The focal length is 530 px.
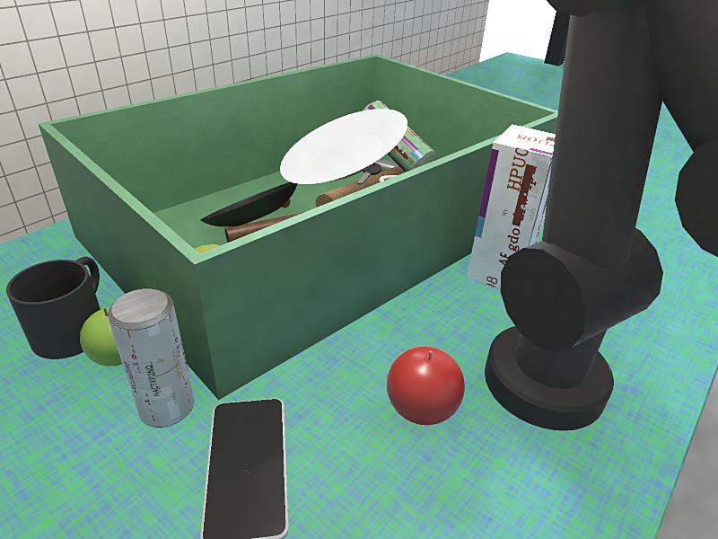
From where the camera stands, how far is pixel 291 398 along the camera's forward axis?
0.55 metres

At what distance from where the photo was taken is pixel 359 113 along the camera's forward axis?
819 mm

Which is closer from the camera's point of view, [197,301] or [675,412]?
[197,301]

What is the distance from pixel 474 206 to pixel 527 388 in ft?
0.93

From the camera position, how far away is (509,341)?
1.896ft

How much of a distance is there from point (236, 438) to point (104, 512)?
12.0 cm

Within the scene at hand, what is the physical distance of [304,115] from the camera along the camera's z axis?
0.95 m

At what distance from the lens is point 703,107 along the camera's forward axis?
1.189ft

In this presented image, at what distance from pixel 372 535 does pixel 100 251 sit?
1.612 ft

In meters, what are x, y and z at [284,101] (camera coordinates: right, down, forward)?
(-0.126, -0.285, 0.906)

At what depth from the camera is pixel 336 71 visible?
95.1cm

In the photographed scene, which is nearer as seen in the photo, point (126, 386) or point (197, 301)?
point (197, 301)

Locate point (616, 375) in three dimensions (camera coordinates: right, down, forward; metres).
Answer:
(0.286, 0.118, 0.591)

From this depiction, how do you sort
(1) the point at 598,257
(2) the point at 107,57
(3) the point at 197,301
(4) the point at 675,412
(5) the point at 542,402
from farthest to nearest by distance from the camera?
(2) the point at 107,57 > (4) the point at 675,412 > (5) the point at 542,402 > (3) the point at 197,301 > (1) the point at 598,257

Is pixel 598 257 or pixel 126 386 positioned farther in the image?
pixel 126 386

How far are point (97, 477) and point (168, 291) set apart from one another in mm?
177

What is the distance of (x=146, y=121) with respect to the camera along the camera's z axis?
0.76 m

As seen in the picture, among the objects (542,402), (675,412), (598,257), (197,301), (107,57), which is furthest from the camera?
(107,57)

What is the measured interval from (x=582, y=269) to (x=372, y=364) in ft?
0.82

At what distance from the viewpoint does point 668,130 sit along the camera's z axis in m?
1.22

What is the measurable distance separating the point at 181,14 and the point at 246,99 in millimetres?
231

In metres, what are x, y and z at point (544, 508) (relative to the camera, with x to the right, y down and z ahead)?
(0.160, 0.207, 0.460)

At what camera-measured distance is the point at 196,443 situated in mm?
500
